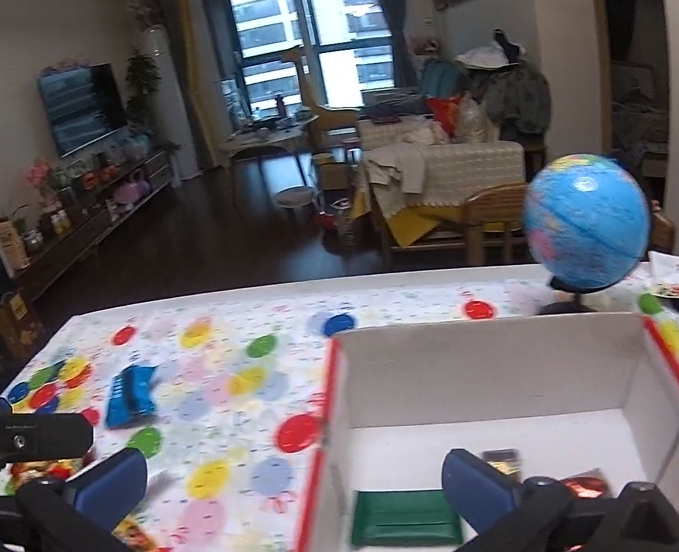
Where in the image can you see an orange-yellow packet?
[48, 470]

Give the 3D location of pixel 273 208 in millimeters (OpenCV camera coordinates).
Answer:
(-472, -495, 3350)

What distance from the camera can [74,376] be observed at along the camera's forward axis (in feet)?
1.839

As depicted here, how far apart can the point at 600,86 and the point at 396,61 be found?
9.971 ft

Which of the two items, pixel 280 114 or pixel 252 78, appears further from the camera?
pixel 252 78

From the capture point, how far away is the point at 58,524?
5.9 centimetres

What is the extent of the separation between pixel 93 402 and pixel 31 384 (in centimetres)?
15.5

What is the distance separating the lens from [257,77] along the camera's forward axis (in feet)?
15.392

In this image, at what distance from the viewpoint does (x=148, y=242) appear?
3.195 metres

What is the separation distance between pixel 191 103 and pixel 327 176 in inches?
87.92

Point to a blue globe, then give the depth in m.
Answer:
[586,226], 0.389 m

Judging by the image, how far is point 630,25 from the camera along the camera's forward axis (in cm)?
366.7

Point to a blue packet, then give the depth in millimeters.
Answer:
[129,396], 455 millimeters

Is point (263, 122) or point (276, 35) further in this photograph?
point (276, 35)

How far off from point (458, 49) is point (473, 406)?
366.7 centimetres

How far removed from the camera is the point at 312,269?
240.9 cm

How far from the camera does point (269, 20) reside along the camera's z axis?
4.420 metres

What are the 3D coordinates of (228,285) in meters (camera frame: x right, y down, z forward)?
(-0.580, 0.043, 2.401)

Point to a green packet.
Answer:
(404, 520)

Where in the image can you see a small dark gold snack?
[501,460]

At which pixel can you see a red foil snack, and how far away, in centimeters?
(586, 485), 27.6 centimeters

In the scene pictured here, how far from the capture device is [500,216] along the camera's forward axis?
0.903 m

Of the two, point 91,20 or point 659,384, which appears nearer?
point 659,384
